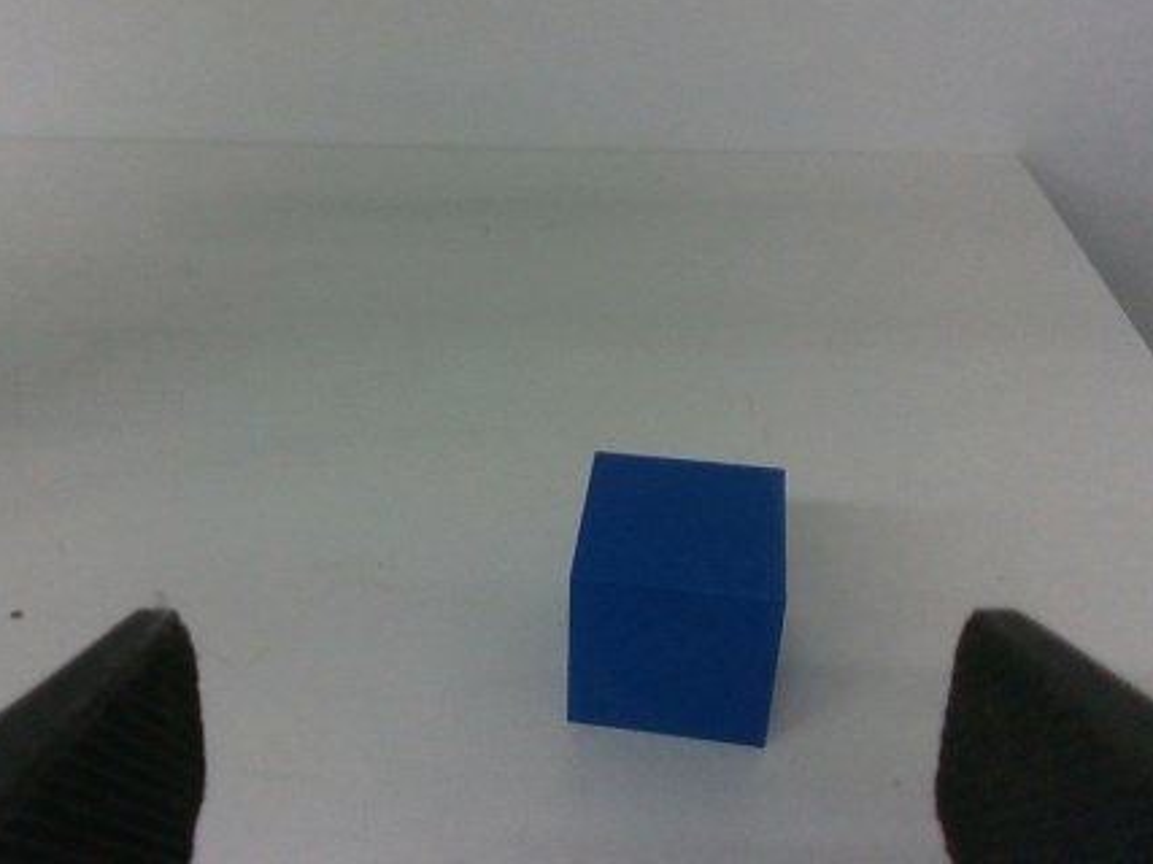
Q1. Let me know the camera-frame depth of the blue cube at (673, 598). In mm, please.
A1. Looking through the camera, the blue cube at (673, 598) is about 279 millimeters away.

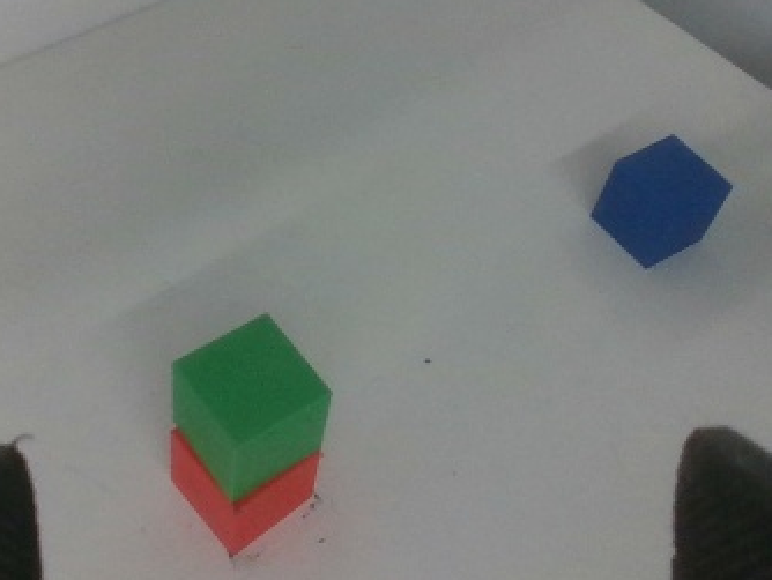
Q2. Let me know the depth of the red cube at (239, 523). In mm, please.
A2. Looking through the camera, the red cube at (239, 523) is about 481 millimeters away.

